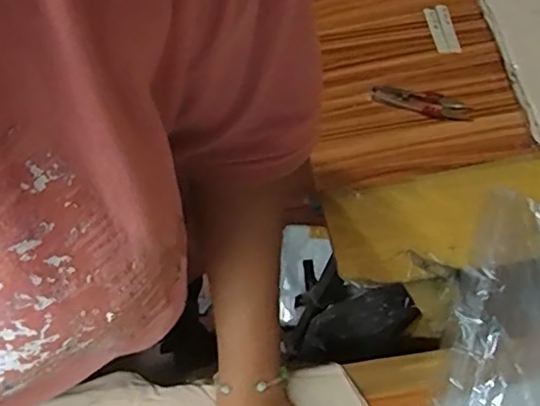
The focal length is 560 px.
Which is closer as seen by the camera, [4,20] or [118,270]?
[4,20]

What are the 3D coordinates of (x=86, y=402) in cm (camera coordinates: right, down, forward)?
(-14.8, 16.0, 45.0)

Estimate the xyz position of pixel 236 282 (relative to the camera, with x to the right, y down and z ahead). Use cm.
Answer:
(-2.4, 5.6, 40.1)

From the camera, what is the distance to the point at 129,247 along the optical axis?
22.7cm

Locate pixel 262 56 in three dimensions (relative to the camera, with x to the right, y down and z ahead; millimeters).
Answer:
(-4, -75, 281)

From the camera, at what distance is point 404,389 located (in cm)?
46.8

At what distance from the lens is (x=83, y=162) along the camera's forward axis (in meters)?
0.19

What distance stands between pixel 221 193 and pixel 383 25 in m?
0.35

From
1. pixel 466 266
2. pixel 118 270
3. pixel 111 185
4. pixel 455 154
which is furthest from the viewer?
pixel 455 154

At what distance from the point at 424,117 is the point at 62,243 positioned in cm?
45.1

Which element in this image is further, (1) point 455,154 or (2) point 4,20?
(1) point 455,154

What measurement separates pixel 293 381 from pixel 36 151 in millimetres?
347

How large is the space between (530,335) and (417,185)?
16.1 centimetres

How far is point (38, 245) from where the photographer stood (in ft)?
0.64

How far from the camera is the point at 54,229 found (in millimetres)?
198

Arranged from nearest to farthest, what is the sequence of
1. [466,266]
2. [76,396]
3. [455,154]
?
[76,396], [466,266], [455,154]

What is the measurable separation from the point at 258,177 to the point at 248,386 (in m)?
0.15

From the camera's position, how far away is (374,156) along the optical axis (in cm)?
55.7

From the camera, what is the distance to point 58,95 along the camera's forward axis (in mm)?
170

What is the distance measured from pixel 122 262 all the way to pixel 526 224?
423 millimetres

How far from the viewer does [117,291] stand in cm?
23.5

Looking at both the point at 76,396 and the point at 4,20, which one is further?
the point at 76,396

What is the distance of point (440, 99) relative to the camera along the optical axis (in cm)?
57.7
